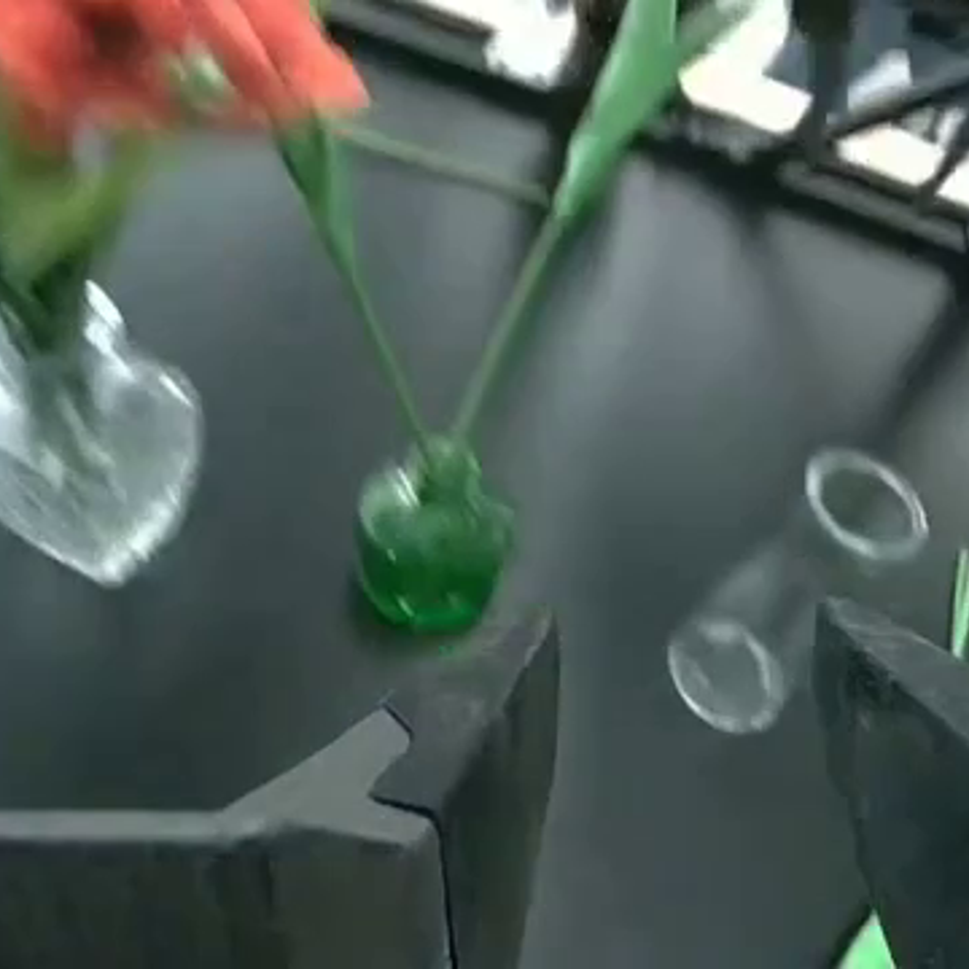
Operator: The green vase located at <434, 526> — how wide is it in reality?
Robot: 7 centimeters
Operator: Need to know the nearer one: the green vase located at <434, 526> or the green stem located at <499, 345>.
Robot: The green vase
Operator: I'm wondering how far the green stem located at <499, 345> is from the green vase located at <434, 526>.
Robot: 18 centimeters
